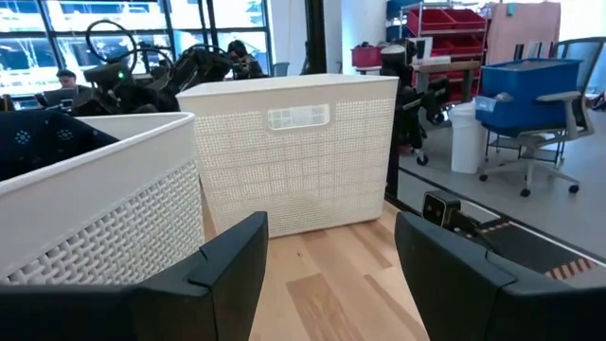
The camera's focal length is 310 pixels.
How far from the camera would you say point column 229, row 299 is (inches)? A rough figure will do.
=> 3 in
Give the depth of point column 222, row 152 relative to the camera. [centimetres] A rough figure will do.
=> 41 cm
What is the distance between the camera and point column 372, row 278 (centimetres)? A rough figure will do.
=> 34 cm
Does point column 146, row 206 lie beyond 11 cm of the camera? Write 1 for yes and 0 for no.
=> 1
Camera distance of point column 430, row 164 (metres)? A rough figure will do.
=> 2.86 m
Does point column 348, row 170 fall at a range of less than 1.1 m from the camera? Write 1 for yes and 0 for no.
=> 1
